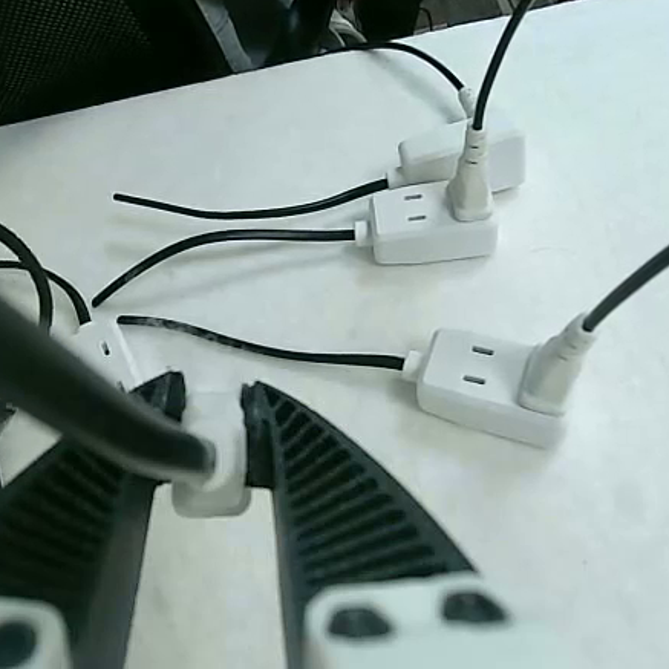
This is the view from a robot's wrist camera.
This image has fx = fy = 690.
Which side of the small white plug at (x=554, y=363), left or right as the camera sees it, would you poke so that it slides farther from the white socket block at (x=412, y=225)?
left
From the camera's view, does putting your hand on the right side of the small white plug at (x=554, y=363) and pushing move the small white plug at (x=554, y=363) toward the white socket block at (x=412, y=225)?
yes
